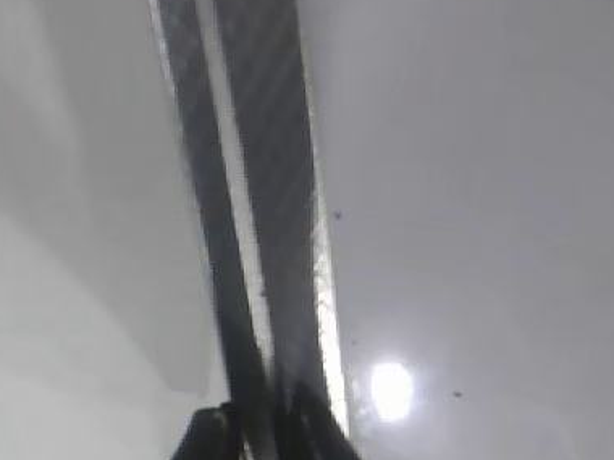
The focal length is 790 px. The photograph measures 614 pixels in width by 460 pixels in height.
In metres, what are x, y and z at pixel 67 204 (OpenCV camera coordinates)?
(-0.035, -0.004, 0.114)

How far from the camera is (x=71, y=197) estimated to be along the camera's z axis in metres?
0.114

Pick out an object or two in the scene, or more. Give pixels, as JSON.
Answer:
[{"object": "frame strip", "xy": [249, 139]}]

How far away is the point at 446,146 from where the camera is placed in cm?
11.4

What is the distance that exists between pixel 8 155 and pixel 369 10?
0.174 ft

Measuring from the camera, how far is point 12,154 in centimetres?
10.9

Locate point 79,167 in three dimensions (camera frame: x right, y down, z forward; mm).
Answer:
(-32, -9, 112)

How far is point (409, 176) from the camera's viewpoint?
11.5 cm

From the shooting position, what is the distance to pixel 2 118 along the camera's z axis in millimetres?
107

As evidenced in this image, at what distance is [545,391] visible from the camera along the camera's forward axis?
0.136 m

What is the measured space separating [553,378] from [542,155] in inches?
1.60

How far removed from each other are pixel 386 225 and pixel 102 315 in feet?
0.154

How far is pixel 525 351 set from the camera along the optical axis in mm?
132

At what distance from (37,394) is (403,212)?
6.8cm

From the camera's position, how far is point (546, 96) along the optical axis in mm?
112
